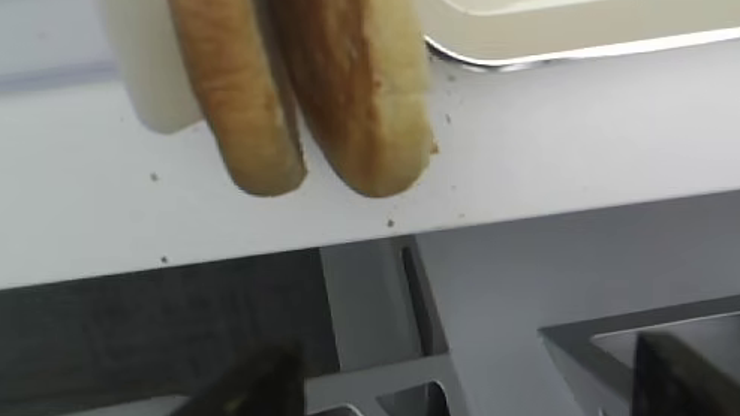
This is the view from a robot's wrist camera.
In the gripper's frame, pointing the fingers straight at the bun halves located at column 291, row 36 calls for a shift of 0.042 m left and 0.046 m up.
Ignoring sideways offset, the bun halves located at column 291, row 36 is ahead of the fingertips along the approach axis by 0.081 m.
